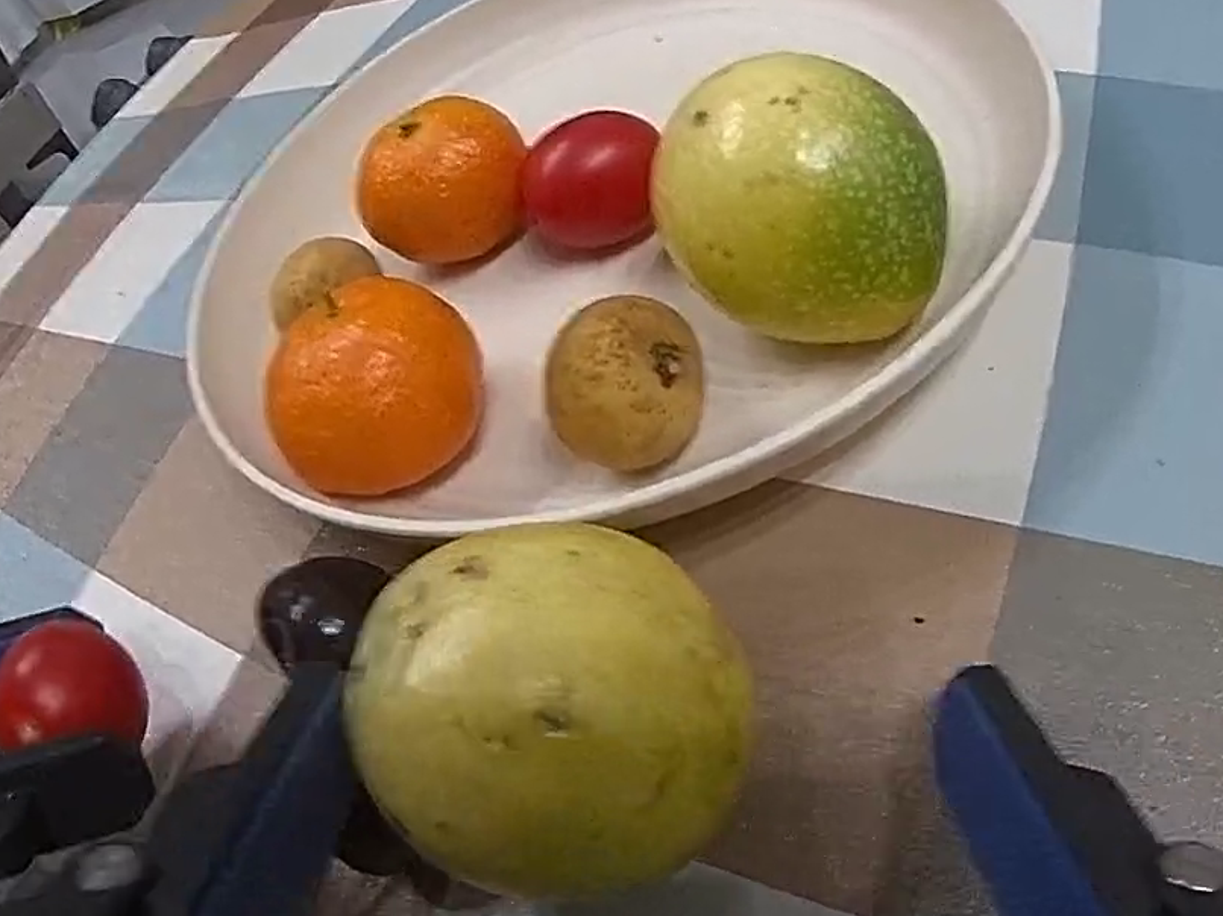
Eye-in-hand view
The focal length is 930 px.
1. Teleop here, how wide is the green-yellow fruit at (542,696) so I can set the jaws in mm?
approximately 47 millimeters
2. Exceeds 60 millimeters in width: the small brown fruit at (625,375)?
no
3. Estimate the true distance between the green-yellow fruit at (542,696) and the red tomato at (584,176). [mm]
approximately 119 millimeters
